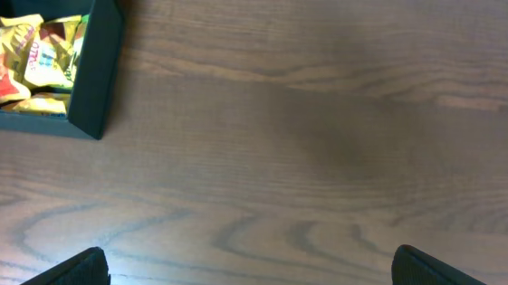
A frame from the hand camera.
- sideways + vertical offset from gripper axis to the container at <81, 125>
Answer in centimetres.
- Left: 18.0 centimetres and down: 2.5 centimetres.
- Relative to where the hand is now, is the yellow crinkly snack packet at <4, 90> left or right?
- Left.
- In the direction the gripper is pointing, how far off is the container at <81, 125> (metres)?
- 0.234 metres.
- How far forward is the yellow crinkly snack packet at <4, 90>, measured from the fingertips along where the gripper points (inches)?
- 10.4 inches.
